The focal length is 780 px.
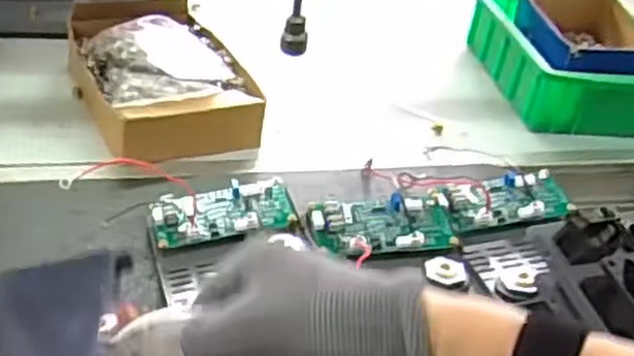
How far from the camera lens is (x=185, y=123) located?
2.237 ft

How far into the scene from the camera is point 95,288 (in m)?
0.397

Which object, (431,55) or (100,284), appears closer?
(100,284)

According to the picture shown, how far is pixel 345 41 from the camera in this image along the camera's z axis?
1043 millimetres

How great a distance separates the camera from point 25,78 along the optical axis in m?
0.767

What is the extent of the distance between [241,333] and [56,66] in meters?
0.557

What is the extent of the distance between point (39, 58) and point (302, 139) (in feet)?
0.966

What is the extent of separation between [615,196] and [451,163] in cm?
19.9

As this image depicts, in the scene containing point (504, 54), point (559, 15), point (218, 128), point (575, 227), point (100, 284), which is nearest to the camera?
point (100, 284)

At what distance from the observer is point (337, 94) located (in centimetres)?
90.6

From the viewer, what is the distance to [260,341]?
32.0cm

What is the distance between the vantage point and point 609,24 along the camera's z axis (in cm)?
93.4

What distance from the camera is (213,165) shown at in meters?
0.710

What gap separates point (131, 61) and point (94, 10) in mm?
87

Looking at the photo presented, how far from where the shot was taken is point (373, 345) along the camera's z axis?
319 mm

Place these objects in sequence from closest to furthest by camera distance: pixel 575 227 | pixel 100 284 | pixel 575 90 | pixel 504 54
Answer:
1. pixel 100 284
2. pixel 575 227
3. pixel 575 90
4. pixel 504 54

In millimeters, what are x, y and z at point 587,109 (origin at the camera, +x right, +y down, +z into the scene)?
(267, -69, 836)

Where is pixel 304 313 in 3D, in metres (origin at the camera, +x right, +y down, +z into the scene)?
(-0.006, 0.054, 0.319)

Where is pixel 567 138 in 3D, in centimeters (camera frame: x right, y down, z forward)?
(25.1, -4.1, 84.5)

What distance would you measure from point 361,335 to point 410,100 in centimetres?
61.4

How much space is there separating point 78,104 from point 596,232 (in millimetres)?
475

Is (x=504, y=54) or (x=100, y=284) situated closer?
(x=100, y=284)
